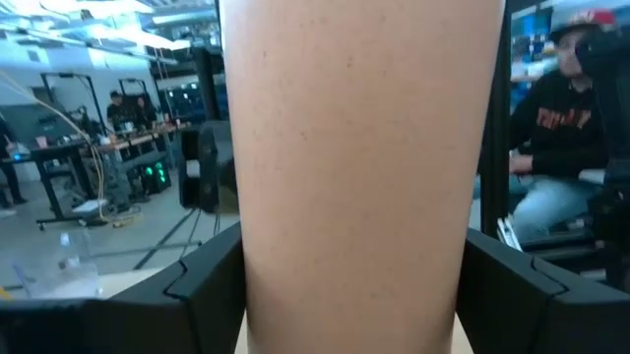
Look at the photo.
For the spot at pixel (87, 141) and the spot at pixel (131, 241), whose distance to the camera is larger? spot at pixel (87, 141)
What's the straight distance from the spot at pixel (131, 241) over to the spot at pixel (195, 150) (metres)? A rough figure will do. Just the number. 3.4
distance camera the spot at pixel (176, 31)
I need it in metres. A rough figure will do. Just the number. 4.4
